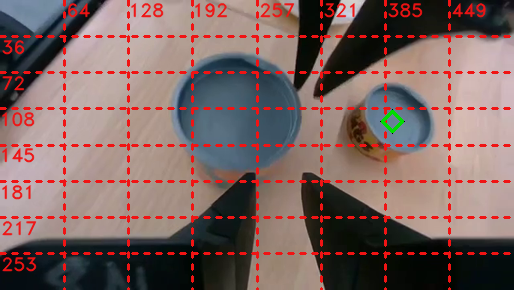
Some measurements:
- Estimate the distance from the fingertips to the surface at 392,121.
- 0.170 m.
